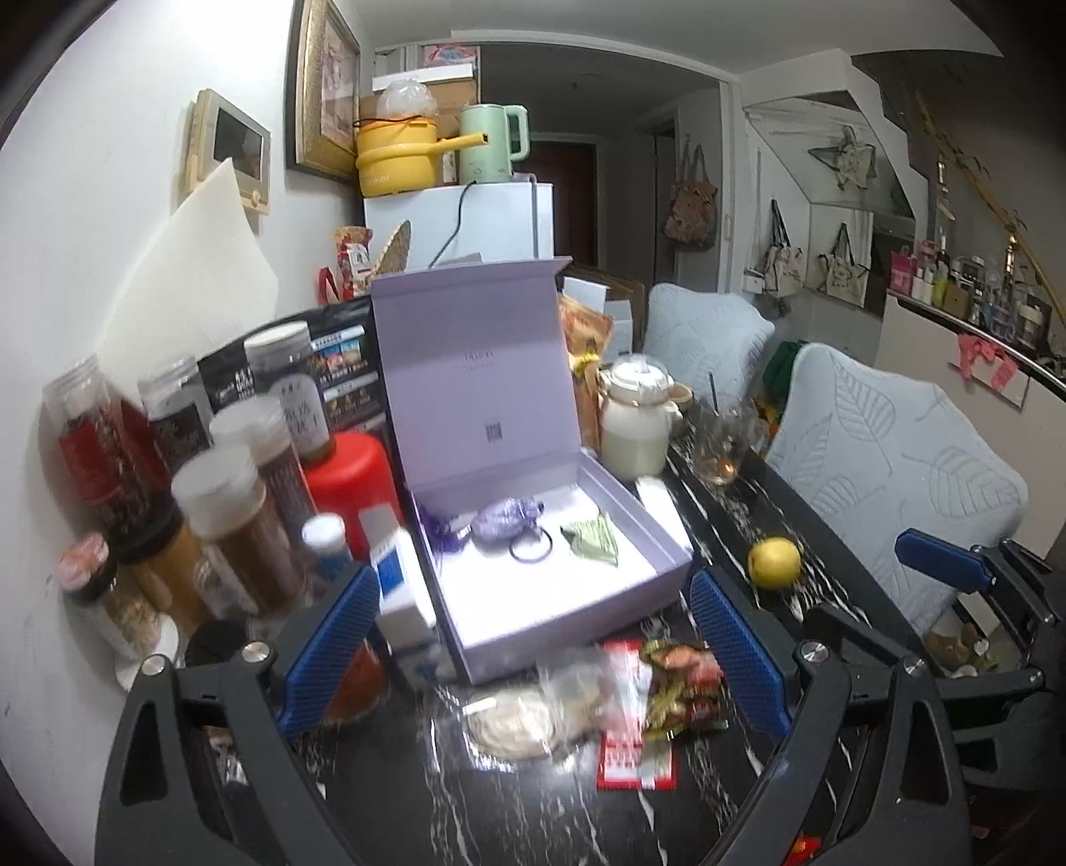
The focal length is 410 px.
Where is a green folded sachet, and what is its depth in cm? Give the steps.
Pixel: (593, 538)
Opposite edges: (584, 520), (599, 562)
Size in the image = √((599 - 584)² + (562 - 520)²) = 45 px
Actual size ≈ 5.0 cm
Depth = focal length × actual size / size in the image = 410 × 5.0 / 45 = 45.6 cm
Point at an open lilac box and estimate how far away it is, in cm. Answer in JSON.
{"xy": [657, 587], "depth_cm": 34.7}
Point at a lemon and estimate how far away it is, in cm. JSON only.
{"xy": [773, 563], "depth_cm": 35.0}
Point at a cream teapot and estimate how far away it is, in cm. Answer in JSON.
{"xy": [633, 420], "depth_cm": 49.5}
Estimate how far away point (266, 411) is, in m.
0.23
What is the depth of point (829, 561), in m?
0.39
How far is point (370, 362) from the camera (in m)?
0.42
